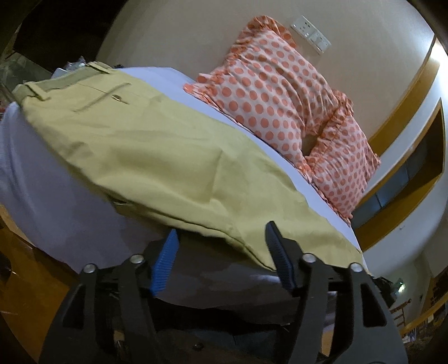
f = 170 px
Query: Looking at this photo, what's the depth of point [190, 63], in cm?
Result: 53.4 cm
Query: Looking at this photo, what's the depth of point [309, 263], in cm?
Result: 6.7 cm
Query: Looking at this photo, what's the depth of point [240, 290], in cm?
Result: 17.6 cm
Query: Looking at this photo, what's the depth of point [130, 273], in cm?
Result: 6.2 cm
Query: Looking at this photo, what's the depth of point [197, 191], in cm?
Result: 14.5 cm
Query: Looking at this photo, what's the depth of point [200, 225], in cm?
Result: 11.0 cm
